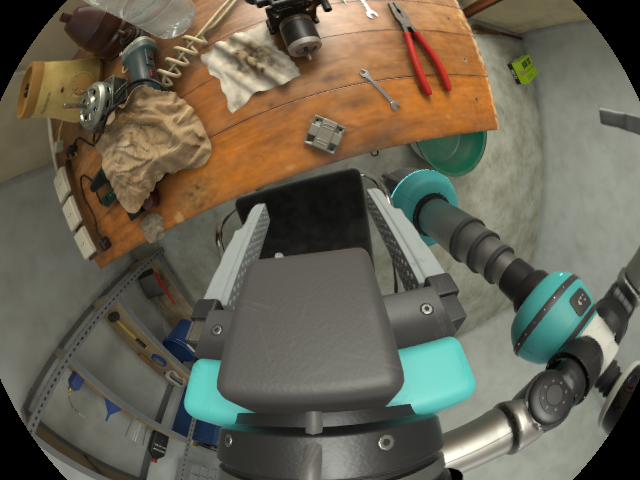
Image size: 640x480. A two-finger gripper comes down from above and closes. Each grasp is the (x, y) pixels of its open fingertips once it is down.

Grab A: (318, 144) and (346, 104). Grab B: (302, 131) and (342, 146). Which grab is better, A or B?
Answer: B

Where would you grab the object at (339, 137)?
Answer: [[302, 126], [345, 143]]

